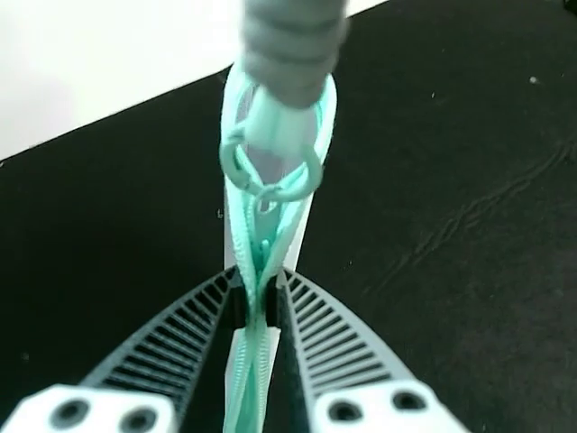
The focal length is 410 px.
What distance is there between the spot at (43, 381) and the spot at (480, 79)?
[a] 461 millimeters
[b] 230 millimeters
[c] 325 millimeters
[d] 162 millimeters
[a] 461 millimeters
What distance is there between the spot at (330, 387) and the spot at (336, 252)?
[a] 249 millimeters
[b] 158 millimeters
[a] 249 millimeters
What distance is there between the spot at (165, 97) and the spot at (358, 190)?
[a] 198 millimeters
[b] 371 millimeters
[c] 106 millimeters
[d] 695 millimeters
[a] 198 millimeters
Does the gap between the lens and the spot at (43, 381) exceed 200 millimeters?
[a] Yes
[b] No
[a] Yes
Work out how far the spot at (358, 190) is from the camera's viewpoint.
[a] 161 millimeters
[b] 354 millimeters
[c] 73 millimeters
[b] 354 millimeters
